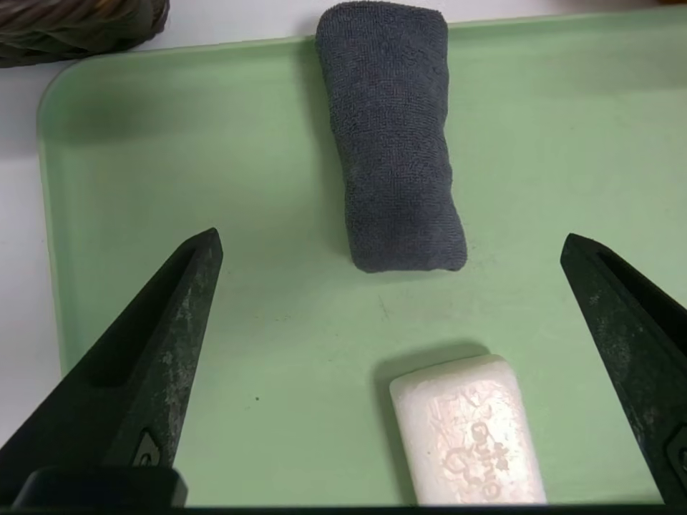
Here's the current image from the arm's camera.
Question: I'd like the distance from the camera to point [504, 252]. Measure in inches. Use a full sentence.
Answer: The depth of point [504, 252] is 9.6 in.

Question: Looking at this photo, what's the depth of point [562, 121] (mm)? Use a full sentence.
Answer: The distance between the lens and point [562, 121] is 250 mm.

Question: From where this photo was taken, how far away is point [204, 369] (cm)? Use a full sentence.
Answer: The distance from the camera to point [204, 369] is 23.6 cm.

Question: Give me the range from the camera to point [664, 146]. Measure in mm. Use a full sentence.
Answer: The range from the camera to point [664, 146] is 251 mm.

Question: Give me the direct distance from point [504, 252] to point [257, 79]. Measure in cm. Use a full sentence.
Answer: The distance from point [504, 252] to point [257, 79] is 16.0 cm.

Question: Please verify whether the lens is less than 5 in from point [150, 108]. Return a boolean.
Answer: false

